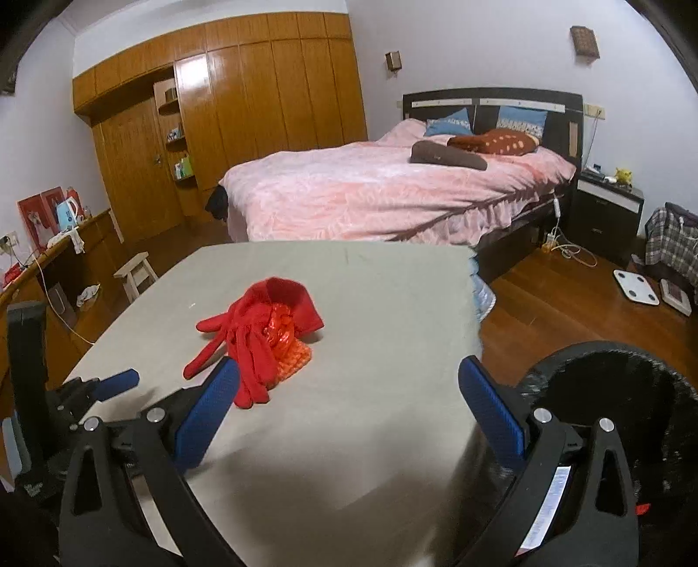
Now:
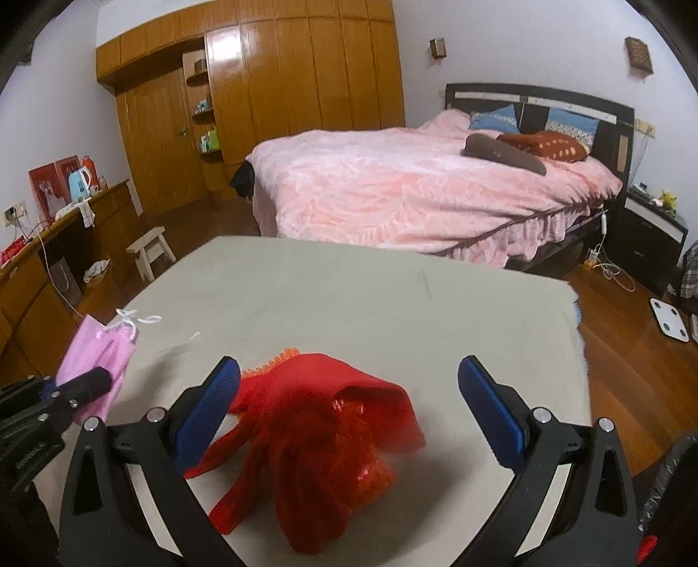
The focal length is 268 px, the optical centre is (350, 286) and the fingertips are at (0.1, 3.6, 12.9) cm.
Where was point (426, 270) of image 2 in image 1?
[350, 249]
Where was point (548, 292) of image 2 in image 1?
[445, 254]
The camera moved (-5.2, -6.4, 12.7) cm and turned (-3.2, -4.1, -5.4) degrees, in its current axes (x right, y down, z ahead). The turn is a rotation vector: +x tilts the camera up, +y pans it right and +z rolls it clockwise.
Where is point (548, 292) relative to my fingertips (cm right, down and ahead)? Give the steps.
In image 1: (445, 254)
Lens distortion: too large to triangulate
Estimated depth ≈ 24.8 cm
Right of the camera ≈ 22.9 cm
Down from the camera ≈ 0.7 cm
From the fingertips = (right, down, depth) − fingertips = (22.9, 0.7, 24.8) − (0.1, 3.6, 12.9) = (22.8, -2.9, 11.9) cm
Would closing now pinch that exact spot? no
